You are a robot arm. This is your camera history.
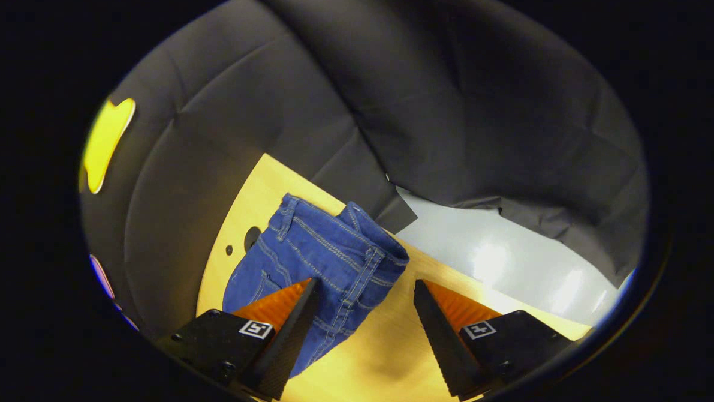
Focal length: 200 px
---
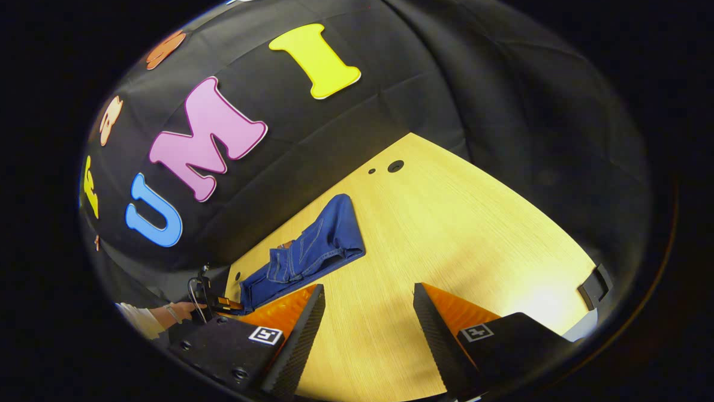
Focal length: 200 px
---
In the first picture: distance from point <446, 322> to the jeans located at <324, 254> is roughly 0.133 m
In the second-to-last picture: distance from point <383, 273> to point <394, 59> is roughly 0.378 m
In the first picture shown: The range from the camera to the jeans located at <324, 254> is 0.180 m.
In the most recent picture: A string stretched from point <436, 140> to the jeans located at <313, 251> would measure 0.693 m.
